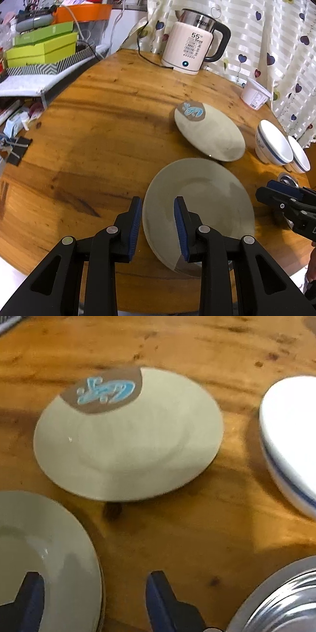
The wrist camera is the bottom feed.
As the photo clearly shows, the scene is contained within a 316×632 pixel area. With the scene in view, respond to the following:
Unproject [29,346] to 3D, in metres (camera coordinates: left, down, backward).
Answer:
(0.179, -0.195, -0.375)

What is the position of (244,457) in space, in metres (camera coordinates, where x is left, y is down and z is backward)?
(-0.069, -0.014, -0.225)

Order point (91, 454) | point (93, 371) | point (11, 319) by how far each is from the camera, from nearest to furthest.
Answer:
1. point (91, 454)
2. point (93, 371)
3. point (11, 319)

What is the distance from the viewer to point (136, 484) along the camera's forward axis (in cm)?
19.4

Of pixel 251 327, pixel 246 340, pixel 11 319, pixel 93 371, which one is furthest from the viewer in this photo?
pixel 11 319

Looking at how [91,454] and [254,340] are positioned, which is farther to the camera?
[254,340]

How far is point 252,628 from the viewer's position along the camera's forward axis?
12.0 centimetres

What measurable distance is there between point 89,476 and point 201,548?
0.09 metres

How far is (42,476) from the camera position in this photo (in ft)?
0.72

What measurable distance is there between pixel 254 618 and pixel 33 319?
0.55 m

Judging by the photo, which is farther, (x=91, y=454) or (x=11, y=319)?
(x=11, y=319)

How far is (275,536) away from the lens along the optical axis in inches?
7.20

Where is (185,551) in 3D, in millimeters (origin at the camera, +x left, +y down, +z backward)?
(-18, 48, -179)

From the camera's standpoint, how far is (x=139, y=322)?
393mm

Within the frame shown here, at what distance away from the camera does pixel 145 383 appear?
0.859 ft

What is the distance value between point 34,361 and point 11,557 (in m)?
0.28

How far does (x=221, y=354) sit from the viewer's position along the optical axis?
1.063ft

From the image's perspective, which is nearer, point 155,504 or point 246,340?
point 155,504

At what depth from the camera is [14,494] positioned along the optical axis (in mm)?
186

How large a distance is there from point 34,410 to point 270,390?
0.721 feet

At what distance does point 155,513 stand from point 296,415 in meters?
0.12

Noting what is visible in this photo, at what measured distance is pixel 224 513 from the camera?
0.638 feet

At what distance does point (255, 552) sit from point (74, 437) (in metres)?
0.16
